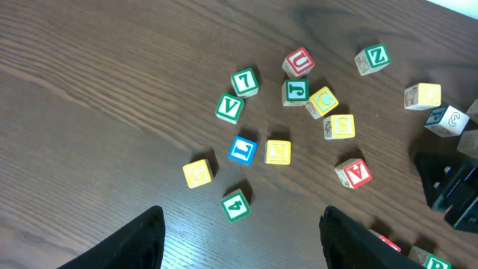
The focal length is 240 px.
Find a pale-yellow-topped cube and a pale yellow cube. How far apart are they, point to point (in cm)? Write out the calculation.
Pale-yellow-topped cube: at (278, 146), depth ≈ 31.3 cm
Pale yellow cube: at (339, 124), depth ≈ 31.6 cm
Offset in the image plane ≈ 8.6 cm
Depth offset = 31.6 − 31.3 = 0.3 cm
Total distance = √(offset in the image plane² + depth offset²) = √(8.6² + 0.3²) = 8.6 cm
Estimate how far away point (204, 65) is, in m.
0.355
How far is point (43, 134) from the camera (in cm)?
34.5
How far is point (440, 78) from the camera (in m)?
0.352
